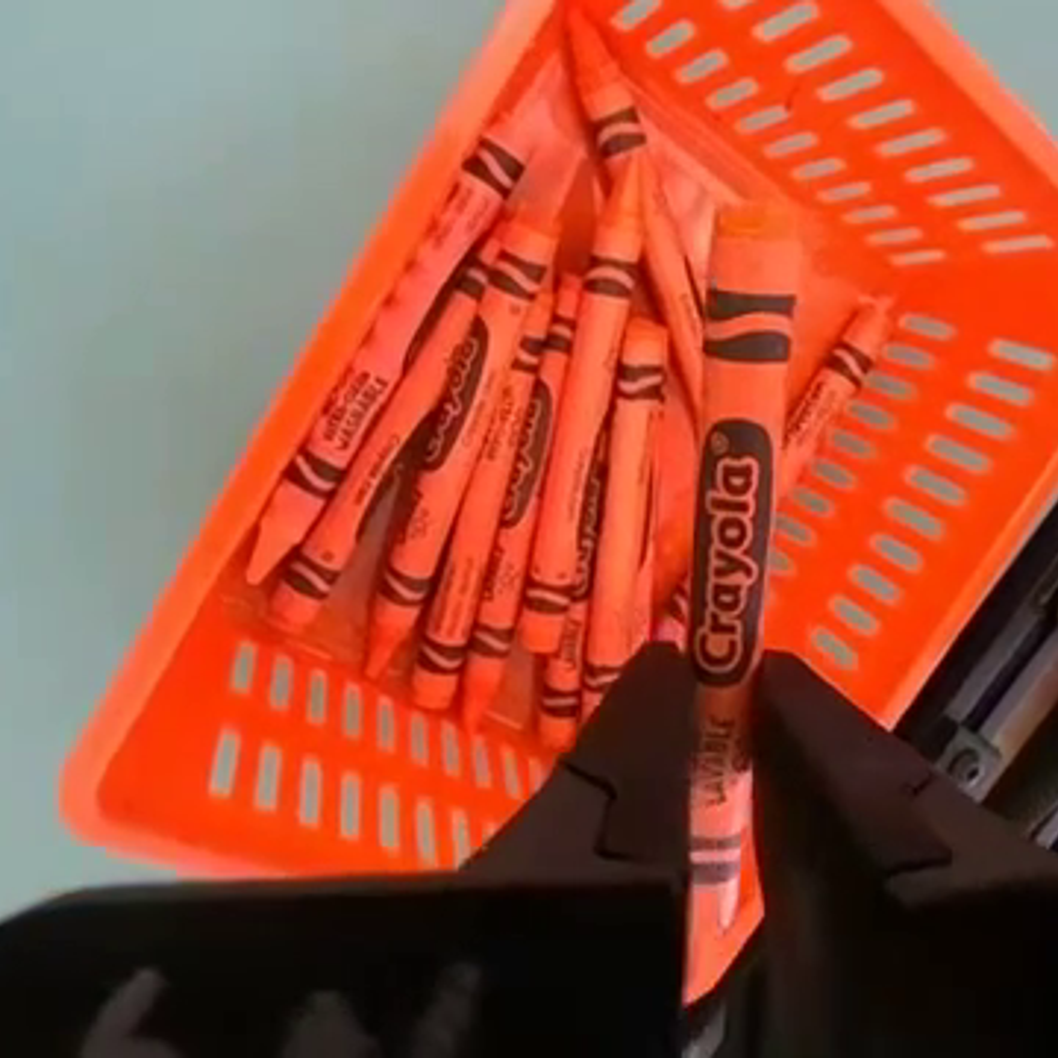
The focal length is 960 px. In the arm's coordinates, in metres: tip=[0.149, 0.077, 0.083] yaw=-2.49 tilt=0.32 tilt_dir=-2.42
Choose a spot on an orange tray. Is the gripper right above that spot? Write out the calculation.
Orange tray: pixel (974, 265)
Where the gripper would land: (556, 502)
Error right in the picture ≈ 0.077 m
Error up in the picture ≈ 0.042 m
Picture right, in the arm's axes = (cos(yaw), sin(yaw)) = (cos(-2.49), sin(-2.49)) = (-0.795, -0.606)
Picture up, in the arm's axes = (-sin(yaw), cos(yaw)) = (0.606, -0.795)
Move = error right × picture right + error up × picture up = 0.077 × (-0.795, -0.606) + 0.042 × (0.606, -0.795) = (-0.036, -0.080) m
New position = tip + move = (0.149, 0.077) + (-0.036, -0.080) = (0.113, -0.003) m
Length of the move = √((-0.036)² + (-0.080)²) = 0.088 m
Lined up (within 0.02 m)? 0.088 ≥ 0.02, so no
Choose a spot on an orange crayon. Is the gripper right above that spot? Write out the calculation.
Orange crayon: pixel (724, 545)
Where the gripper would land: (556, 502)
Error right in the picture ≈ -0.004 m
Error up in the picture ≈ 0.022 m (as if seen from straight overhead; perspective puts the point's pixel below the landing spot)
Picture right, in the arm's axes = (cos(yaw), sin(yaw)) = (cos(-2.49), sin(-2.49)) = (-0.795, -0.606)
Picture up, in the arm's axes = (-sin(yaw), cos(yaw)) = (0.606, -0.795)
Move = error right × picture right + error up × picture up = -0.004 × (-0.795, -0.606) + 0.022 × (0.606, -0.795) = (0.017, -0.015) m
New position = tip + move = (0.149, 0.077) + (0.017, -0.015) = (0.166, 0.062) m
Length of the move = √(0.017² + (-0.015)²) = 0.023 m
Lined up (within 0.02 m)? 0.023 ≥ 0.02, so no
